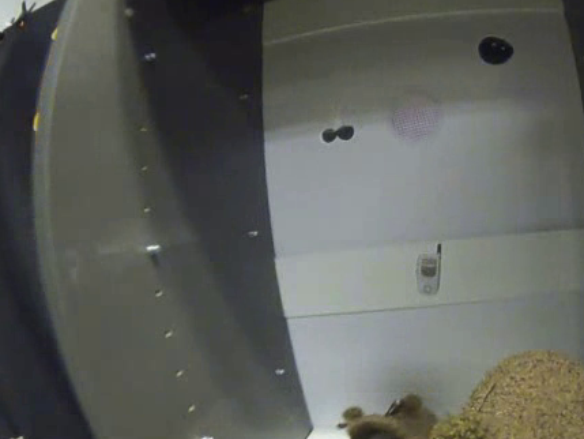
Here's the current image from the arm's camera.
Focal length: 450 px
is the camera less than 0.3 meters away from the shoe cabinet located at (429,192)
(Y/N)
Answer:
N.
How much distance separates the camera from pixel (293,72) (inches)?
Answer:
18.5
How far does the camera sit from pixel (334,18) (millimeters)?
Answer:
453
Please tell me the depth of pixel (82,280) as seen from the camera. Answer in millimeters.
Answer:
232
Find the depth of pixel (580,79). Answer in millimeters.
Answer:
357
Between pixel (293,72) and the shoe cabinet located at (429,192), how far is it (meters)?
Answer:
0.213
